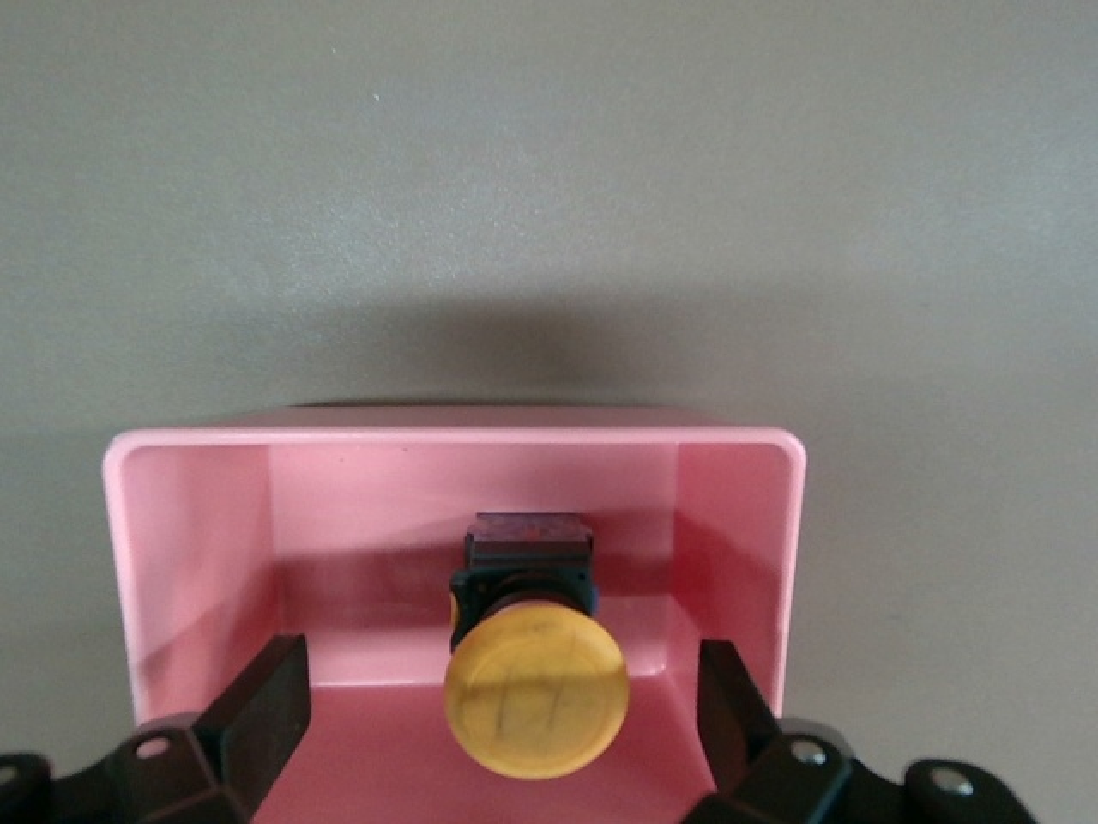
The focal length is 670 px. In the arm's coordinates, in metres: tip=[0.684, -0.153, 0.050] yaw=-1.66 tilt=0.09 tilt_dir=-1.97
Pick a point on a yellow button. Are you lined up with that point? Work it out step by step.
Yellow button: pixel (536, 678)
Going straight down, the gripper lands at: (509, 656)
Gap right in the picture ≈ 0.004 m
Gap up in the picture ≈ 0.009 m, after correcting for the viewing angle (in raw pixels, the point is below the landing spot)
Picture right, in the arm's axes = (cos(yaw), sin(yaw)) = (cos(-1.66), sin(-1.66)) = (-0.089, -0.996)
Picture up, in the arm's axes = (-sin(yaw), cos(yaw)) = (0.996, -0.089)
Move = gap right × picture right + gap up × picture up = 0.004 × (-0.089, -0.996) + 0.009 × (0.996, -0.089) = (0.009, -0.005) m
New position = tip + move = (0.684, -0.153) + (0.009, -0.005) = (0.693, -0.158) m
Distance to move = √(0.009² + (-0.005)²) = 0.010 m
Lined up (within 0.02 m)? 0.010 < 0.02, so yes
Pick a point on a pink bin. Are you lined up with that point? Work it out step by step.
Pink bin: pixel (314, 522)
Going straight down, the gripper lands at: (509, 656)
Gap right in the picture ≈ -0.059 m
Gap up in the picture ≈ 0.021 m
Picture right, in the arm's axes = (cos(yaw), sin(yaw)) = (cos(-1.66), sin(-1.66)) = (-0.089, -0.996)
Picture up, in the arm's axes = (-sin(yaw), cos(yaw)) = (0.996, -0.089)
Move = gap right × picture right + gap up × picture up = -0.059 × (-0.089, -0.996) + 0.021 × (0.996, -0.089) = (0.026, 0.057) m
New position = tip + move = (0.684, -0.153) + (0.026, 0.057) = (0.710, -0.096) m
Distance to move = √(0.026² + 0.057²) = 0.063 m
Lined up (within 0.02 m)? 0.063 ≥ 0.02, so no
